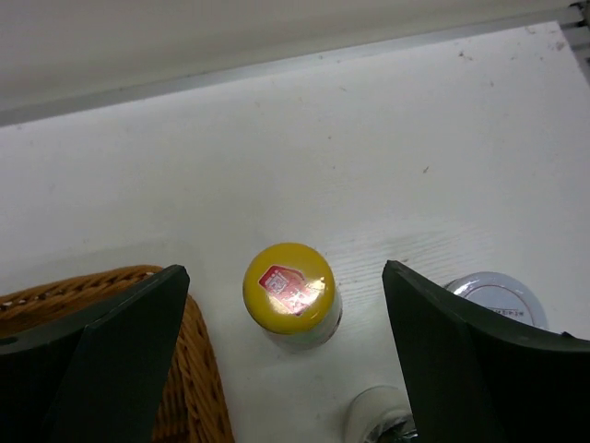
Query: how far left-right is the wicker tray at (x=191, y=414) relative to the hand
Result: 64 millimeters left
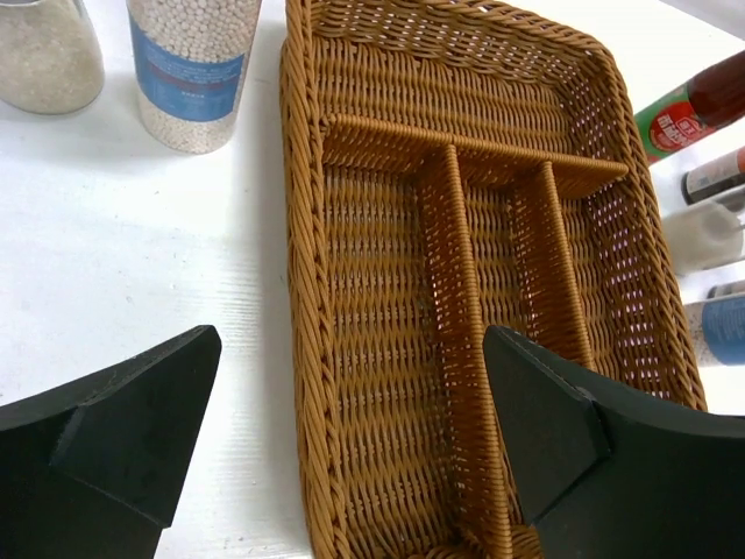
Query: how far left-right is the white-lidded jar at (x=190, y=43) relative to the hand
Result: 75 millimeters left
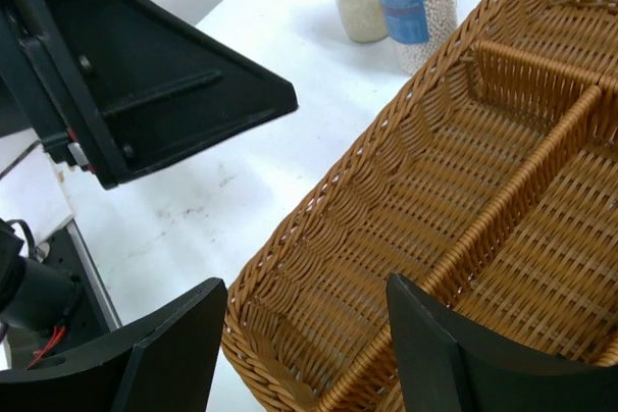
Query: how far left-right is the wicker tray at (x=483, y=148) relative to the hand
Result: 131 millimeters right
